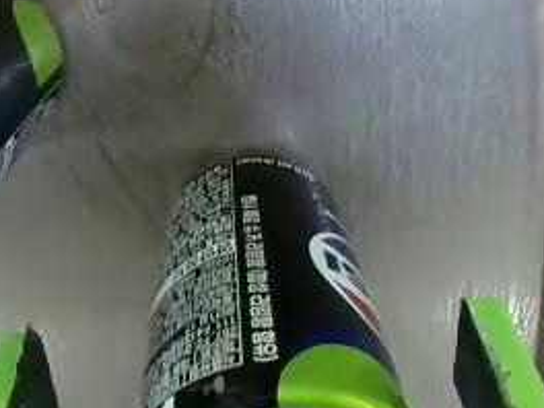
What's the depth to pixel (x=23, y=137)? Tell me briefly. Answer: Looking through the camera, pixel (x=23, y=137) is about 15.8 cm away.
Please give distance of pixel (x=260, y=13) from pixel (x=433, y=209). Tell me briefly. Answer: The actual distance between pixel (x=260, y=13) and pixel (x=433, y=209) is close to 8.1 cm.
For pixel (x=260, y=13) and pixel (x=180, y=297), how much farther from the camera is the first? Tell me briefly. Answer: Pixel (x=260, y=13) is more remote from the camera than pixel (x=180, y=297) by 4.8 cm.
